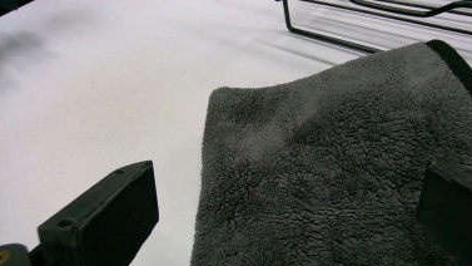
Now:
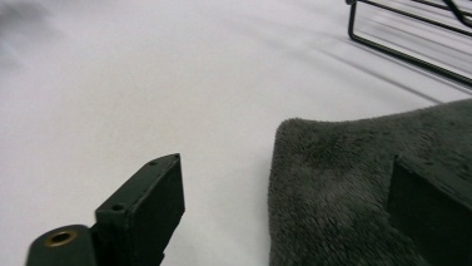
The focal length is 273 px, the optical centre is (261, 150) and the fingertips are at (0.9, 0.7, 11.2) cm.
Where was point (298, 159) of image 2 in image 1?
[223, 116]
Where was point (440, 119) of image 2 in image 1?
[334, 75]
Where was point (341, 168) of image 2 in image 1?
[259, 122]
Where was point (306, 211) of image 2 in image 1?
[226, 152]
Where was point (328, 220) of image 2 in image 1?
[243, 156]
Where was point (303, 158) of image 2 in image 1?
[228, 115]
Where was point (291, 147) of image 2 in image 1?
[217, 108]
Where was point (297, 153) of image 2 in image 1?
[222, 112]
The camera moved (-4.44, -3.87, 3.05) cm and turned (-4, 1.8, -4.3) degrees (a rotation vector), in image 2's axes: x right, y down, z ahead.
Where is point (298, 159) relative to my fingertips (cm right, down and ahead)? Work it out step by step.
Match in image 1: (223, 116)
Lens distortion: small
Corrected for the turn = (223, 116) rotated by (4, -1.8, 4.3) degrees = (217, 93)
Shift in x = 217 - 298 = -81 px
Pixels from centre = 217 - 261 = -44 px
Depth = (focal length · move right - pixels from centre · move ahead) / shift = (273 · (-4.44) - (-44) · 3.05) / (-81) = (-1212.12 - (-134.2)) / (-81) = -1077.92 / (-81) = 13.3 cm
Right of the camera = (x - centre x) · depth / focal length = (298 - 261) · 13.3 / 273 = 1.8 cm
Down from the camera = (y - centre y) · depth / focal length = (159 - 150) · 13.3 / 273 = 0.4 cm
Offset = (right, down, depth) - fingertips = (1.8, 0.4, 13.3) - (0.9, 0.7, 11.2) = (0.9, -0.3, 2.1) cm
Between the fingers? no
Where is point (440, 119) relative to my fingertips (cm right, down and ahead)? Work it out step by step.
Match in image 1: (334, 75)
Lens distortion: small
Corrected for the turn = (334, 75) rotated by (4, -1.8, 4.3) degrees = (333, 60)
Shift in x = 333 - 440 = -107 px
Pixels from centre = 333 - 261 = 72 px
Depth = (focal length · move right - pixels from centre · move ahead) / shift = (273 · (-4.44) - 72 · 3.05) / (-107) = (-1212.12 - 219.6) / (-107) = -1431.72 / (-107) = 13.4 cm
Right of the camera = (x - centre x) · depth / focal length = (440 - 261) · 13.4 / 273 = 8.8 cm
Down from the camera = (y - centre y) · depth / focal length = (119 - 150) · 13.4 / 273 = -1.5 cm
Offset = (right, down, depth) - fingertips = (8.8, -1.5, 13.4) - (0.9, 0.7, 11.2) = (7.9, -2.2, 2.2) cm
Between the fingers? no
